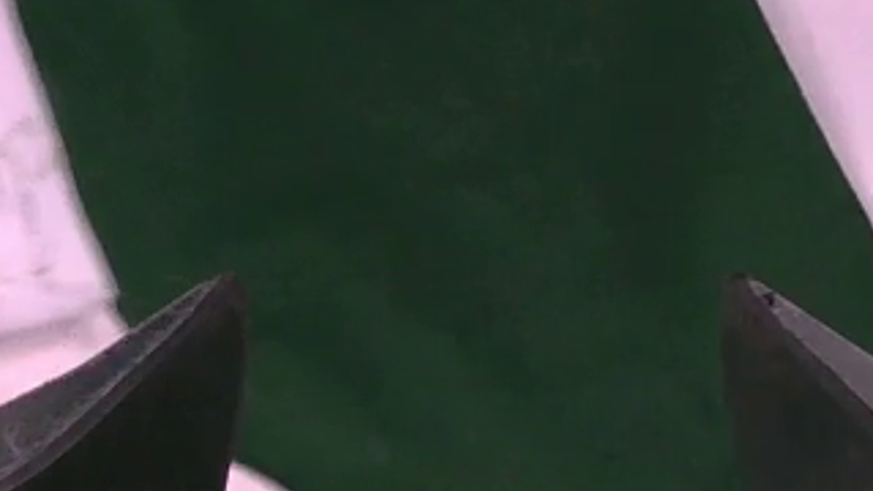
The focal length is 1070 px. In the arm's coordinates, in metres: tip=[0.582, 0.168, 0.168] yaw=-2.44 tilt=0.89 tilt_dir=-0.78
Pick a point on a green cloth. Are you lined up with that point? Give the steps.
Green cloth: pixel (399, 36)
Spot straight below the gripper: (539, 248)
Error right in the image ≈ -0.038 m
Error up in the image ≈ 0.058 m
Image right, in the arm's axes = (cos(yaw), sin(yaw)) = (cos(-2.44), sin(-2.44)) = (-0.764, -0.645)
Image up, in the arm's axes = (-sin(yaw), cos(yaw)) = (0.645, -0.764)
Move = error right × image right + error up × image up = -0.038 × (-0.764, -0.645) + 0.058 × (0.645, -0.764) = (0.066, -0.020) m
Target = tip + move = (0.582, 0.168) + (0.066, -0.020) = (0.648, 0.148) m
Distance to move = √(0.066² + (-0.020)²) = 0.069 m
Lined up (within 0.02 m)? 0.069 ≥ 0.02, so no
